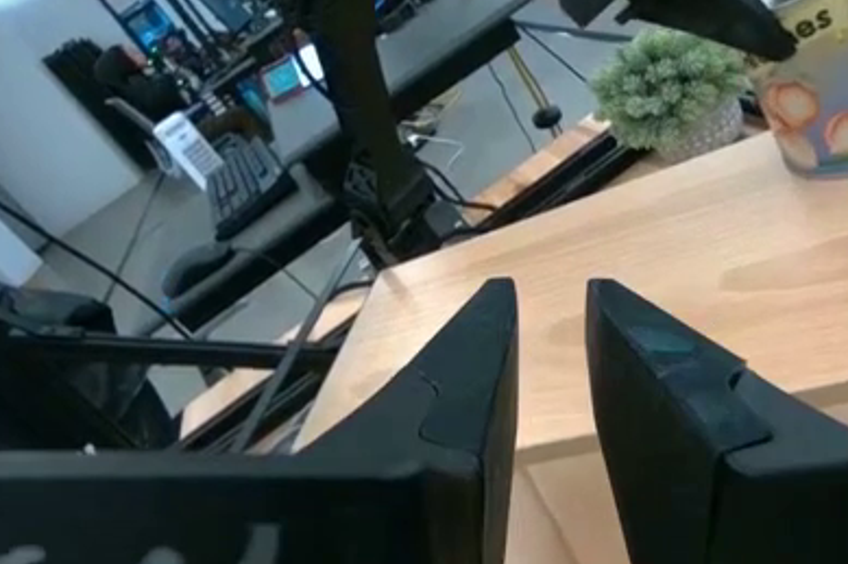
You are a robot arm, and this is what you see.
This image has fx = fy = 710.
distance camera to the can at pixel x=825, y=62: 32 cm
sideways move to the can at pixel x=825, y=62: right by 14 cm
